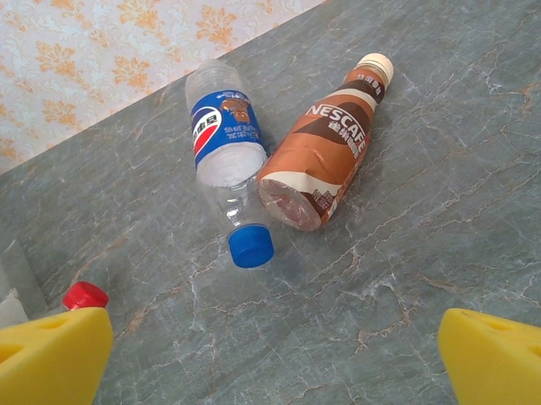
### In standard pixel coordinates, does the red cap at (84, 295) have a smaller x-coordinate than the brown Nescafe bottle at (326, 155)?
Yes

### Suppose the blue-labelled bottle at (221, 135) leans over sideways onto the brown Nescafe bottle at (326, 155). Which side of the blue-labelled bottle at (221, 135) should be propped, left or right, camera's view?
Right

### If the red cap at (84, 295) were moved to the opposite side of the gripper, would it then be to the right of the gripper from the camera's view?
Yes

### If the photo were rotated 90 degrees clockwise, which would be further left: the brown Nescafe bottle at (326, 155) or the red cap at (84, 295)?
The red cap

